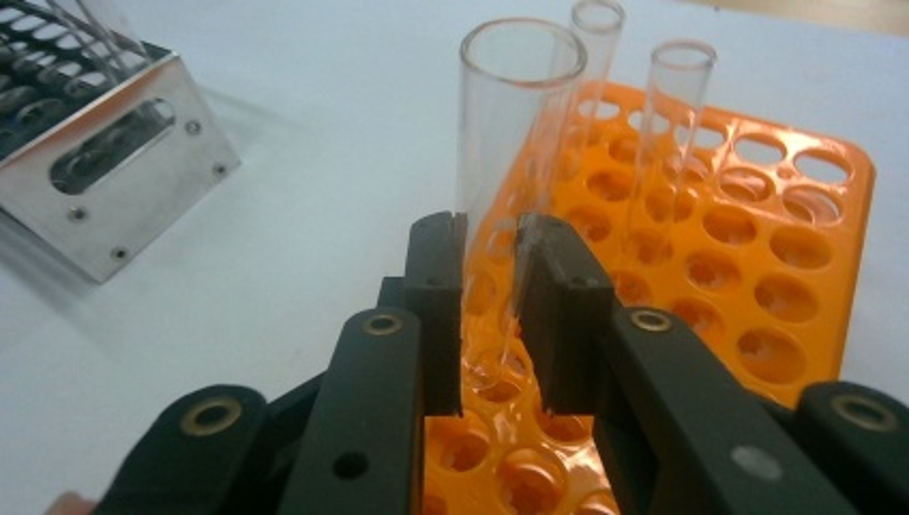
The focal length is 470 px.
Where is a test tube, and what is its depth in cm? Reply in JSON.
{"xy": [682, 59], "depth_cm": 11.6}
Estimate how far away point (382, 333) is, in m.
0.072
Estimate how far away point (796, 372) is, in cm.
13.3
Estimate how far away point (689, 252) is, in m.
0.160
